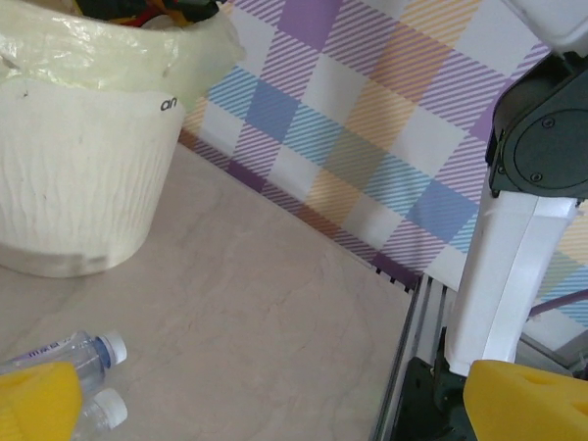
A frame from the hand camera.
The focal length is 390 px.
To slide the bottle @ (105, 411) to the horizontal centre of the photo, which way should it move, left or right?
right
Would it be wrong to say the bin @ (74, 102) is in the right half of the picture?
yes
